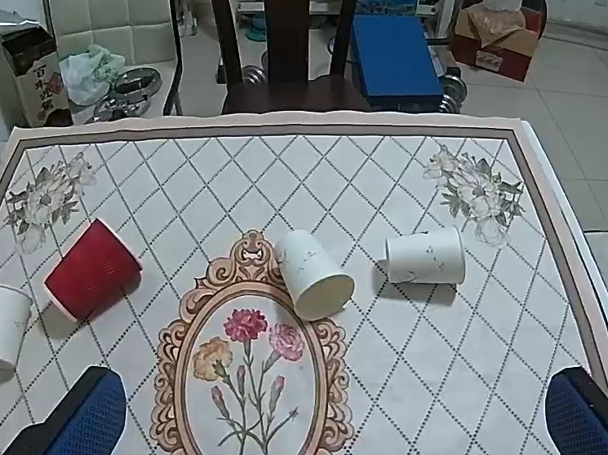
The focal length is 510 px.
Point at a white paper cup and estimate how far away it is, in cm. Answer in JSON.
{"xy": [319, 289], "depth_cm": 54.4}
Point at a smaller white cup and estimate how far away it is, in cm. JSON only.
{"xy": [6, 307], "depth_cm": 49.3}
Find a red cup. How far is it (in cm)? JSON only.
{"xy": [96, 271], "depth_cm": 53.0}
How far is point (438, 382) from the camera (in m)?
0.54
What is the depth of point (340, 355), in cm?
55.3
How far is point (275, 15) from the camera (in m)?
1.25
